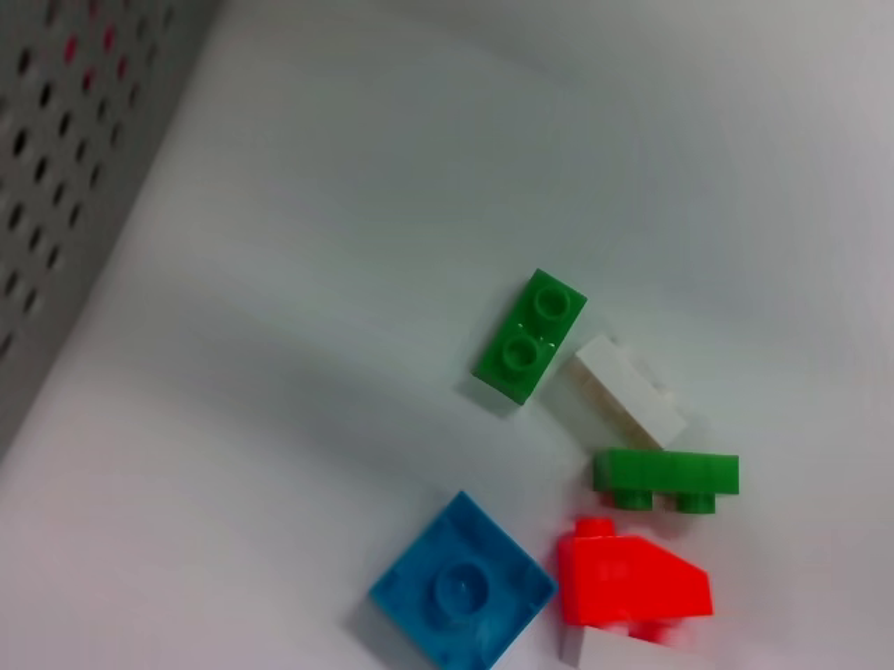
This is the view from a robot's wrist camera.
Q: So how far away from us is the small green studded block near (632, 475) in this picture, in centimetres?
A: 20.2 cm
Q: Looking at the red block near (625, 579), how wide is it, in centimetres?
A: 1.9 cm
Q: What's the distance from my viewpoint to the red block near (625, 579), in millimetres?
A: 196 mm
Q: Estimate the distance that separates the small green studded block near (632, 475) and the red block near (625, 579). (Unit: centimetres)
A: 2.4 cm
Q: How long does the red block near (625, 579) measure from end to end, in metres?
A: 0.030 m
